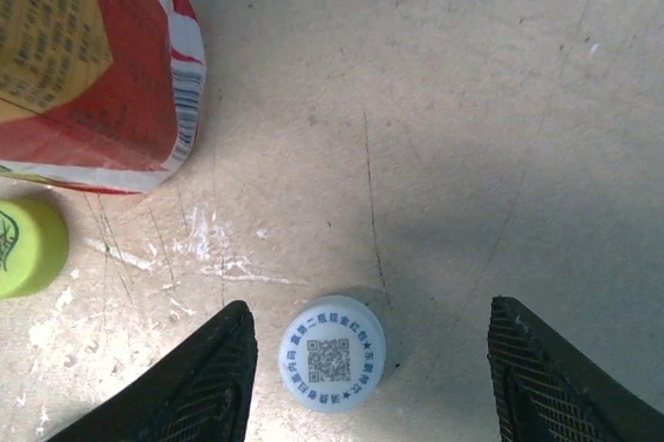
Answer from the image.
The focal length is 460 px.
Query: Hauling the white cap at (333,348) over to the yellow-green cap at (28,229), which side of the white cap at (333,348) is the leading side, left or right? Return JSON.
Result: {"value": "left"}
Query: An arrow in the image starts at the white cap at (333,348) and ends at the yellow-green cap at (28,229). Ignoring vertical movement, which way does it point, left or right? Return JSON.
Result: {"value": "left"}
